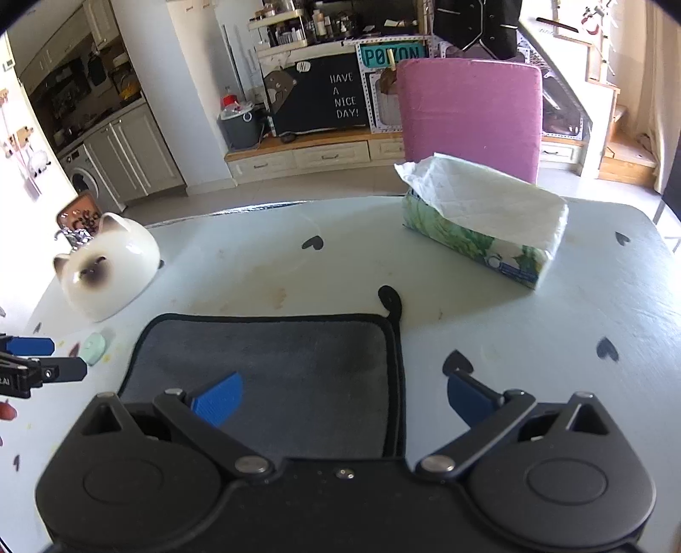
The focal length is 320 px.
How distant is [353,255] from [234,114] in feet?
6.233

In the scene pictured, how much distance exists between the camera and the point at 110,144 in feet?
5.853

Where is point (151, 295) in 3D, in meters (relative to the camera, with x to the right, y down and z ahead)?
(-0.273, 0.000, 0.381)

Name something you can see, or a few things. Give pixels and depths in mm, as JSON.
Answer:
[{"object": "tissue box", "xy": [485, 226], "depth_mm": 258}]

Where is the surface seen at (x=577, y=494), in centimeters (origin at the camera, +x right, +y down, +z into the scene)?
(4.3, 3.7, 3.8)

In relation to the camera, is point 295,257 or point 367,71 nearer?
point 295,257

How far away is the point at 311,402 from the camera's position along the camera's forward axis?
23.8 cm

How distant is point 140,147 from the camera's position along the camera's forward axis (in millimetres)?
1839

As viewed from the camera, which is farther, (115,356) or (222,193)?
(222,193)

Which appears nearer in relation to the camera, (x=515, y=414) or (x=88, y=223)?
(x=515, y=414)

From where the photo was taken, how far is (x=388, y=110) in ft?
5.032

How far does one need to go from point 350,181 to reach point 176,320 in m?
1.635

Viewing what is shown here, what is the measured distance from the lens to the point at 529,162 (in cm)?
139.2

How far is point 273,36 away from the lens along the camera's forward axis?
4.375 ft

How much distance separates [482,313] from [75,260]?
50.4 centimetres

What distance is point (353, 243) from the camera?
14.47 inches

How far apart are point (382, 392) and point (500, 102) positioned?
1567 millimetres

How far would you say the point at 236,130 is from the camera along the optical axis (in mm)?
1809
